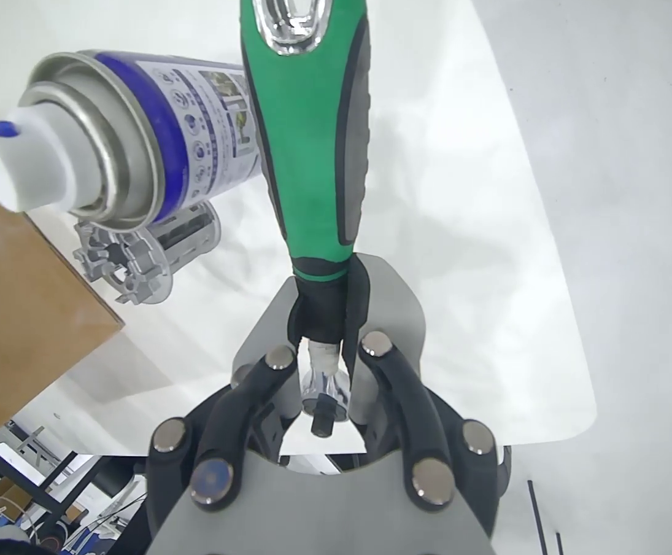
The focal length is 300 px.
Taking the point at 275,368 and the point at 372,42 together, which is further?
the point at 372,42

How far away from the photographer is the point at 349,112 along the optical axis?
6.4cm

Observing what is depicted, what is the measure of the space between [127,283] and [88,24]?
0.141 metres

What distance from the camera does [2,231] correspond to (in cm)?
22.2

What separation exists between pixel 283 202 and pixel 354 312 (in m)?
0.044

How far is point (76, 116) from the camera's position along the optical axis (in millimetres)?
62

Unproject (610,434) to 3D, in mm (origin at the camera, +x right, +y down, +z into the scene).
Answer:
(849, 491, 880)

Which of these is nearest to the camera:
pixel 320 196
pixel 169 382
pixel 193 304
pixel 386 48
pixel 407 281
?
pixel 320 196

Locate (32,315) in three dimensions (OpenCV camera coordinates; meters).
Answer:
(-0.245, 0.032, 0.227)

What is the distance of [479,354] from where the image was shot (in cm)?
18.2

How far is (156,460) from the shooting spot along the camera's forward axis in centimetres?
6.5

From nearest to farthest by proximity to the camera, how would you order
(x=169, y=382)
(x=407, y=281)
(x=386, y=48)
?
1. (x=386, y=48)
2. (x=407, y=281)
3. (x=169, y=382)

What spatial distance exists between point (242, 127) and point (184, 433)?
0.094m

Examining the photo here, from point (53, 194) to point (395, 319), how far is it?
0.094m

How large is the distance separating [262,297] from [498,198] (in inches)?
6.19

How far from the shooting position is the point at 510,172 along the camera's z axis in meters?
0.126

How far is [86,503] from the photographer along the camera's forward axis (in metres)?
1.346

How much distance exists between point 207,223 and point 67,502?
1.055 meters

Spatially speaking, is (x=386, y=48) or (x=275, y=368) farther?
(x=386, y=48)

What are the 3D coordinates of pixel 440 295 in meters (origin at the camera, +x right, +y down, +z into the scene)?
(0.058, 0.012, 0.168)

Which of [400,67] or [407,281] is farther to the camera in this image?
[407,281]

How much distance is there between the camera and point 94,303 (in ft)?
0.875

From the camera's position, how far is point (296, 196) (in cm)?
7.9
